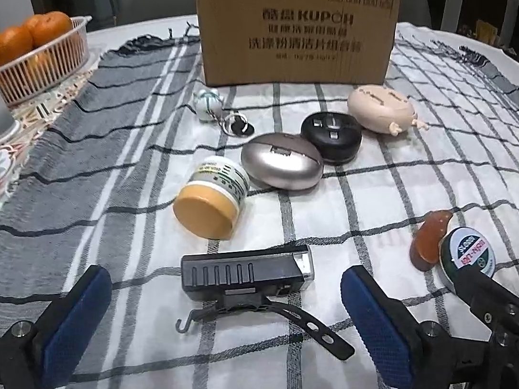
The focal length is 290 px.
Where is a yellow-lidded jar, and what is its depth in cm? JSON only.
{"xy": [209, 203], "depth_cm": 16.9}
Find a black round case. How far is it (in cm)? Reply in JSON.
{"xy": [336, 134], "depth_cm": 22.4}
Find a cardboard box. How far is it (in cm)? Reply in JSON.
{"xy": [275, 17], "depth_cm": 27.1}
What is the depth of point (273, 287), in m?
0.148
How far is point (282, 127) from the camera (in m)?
0.274
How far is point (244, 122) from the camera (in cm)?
27.6
